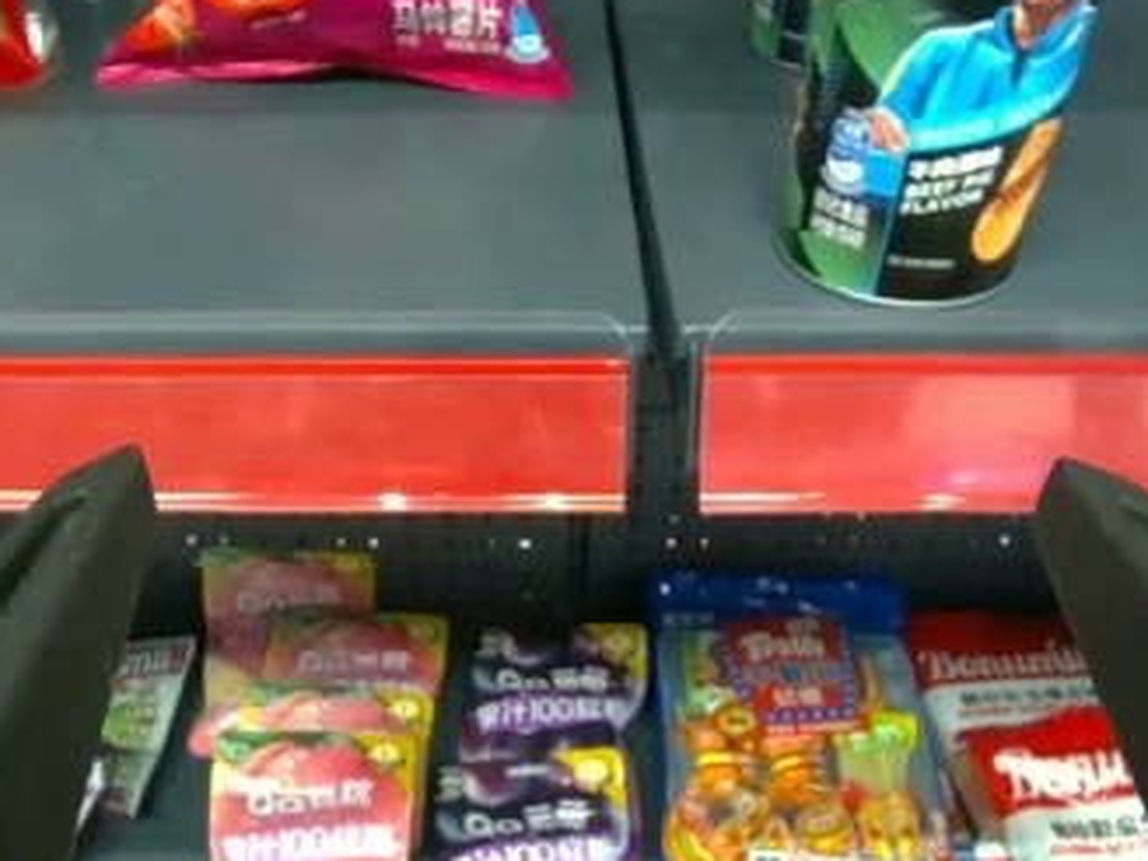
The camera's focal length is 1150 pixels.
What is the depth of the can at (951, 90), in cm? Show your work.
Real size: about 6.2 cm
Opposite edges: (807, 64), (1062, 111)
Apparent size = sqrt((1062 - 807)^2 + (111 - 64)^2) = 259 px
Depth = focal length * real size / apparent size = 1150 * 6.2 / 259 = 27.5 cm
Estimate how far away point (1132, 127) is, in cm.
39.2
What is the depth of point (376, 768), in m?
0.633
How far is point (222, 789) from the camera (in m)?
0.630
